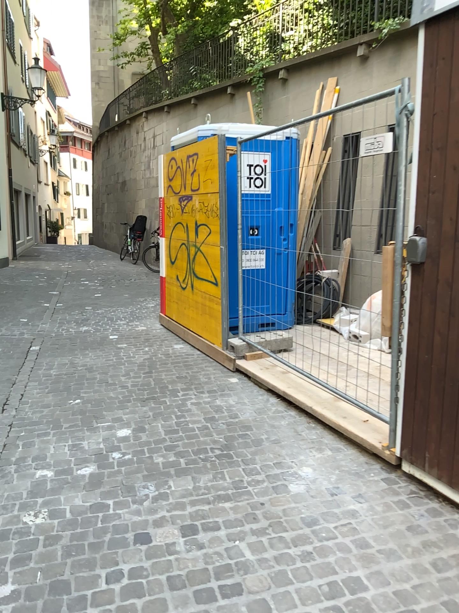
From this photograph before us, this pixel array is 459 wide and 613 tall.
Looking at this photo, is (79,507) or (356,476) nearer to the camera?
(79,507)

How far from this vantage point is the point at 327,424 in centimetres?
340

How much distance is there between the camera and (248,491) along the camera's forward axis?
270 centimetres

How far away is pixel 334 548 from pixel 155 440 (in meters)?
1.44

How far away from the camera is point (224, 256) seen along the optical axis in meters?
4.73

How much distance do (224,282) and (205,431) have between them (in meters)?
1.71

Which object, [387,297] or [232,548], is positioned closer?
[232,548]

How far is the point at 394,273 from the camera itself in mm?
2701

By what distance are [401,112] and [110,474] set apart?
8.14ft

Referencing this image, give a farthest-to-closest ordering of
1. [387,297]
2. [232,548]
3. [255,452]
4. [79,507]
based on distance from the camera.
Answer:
1. [255,452]
2. [387,297]
3. [79,507]
4. [232,548]

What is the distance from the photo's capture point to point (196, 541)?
229 centimetres

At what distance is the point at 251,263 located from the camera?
482 cm

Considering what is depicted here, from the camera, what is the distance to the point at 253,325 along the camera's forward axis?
493 centimetres

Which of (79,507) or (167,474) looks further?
(167,474)

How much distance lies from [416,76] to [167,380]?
3.00 metres

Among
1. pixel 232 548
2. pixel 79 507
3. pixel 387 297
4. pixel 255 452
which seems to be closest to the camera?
pixel 232 548

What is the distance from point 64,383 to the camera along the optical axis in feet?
14.3

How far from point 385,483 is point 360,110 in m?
2.07

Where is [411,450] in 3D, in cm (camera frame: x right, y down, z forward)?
(96, 77, 271)

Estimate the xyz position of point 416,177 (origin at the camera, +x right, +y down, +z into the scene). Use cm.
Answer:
(90, -62, 247)

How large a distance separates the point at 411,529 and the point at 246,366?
7.41ft

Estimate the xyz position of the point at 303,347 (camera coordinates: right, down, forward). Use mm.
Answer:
(704, 409, 4902)

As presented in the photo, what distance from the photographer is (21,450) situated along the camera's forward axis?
10.4 ft
